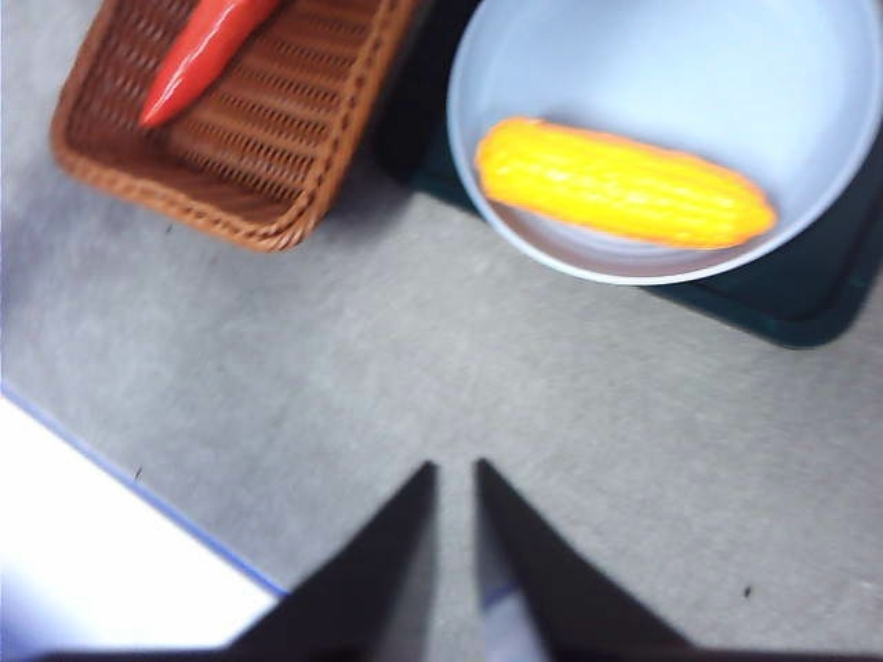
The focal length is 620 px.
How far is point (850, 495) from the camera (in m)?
0.277
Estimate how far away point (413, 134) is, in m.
0.363
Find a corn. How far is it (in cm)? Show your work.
Location: (604, 182)
Opposite edges: (478, 151), (773, 223)
Span in the image = √((773 - 478)² + (223 - 151)²) = 304 px
True span ≈ 14.0 cm
Depth = focal length × true span / span in the image = 620 × 14.0 / 304 = 28.6 cm
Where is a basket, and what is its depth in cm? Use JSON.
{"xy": [246, 166], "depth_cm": 38.5}
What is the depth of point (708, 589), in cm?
28.8
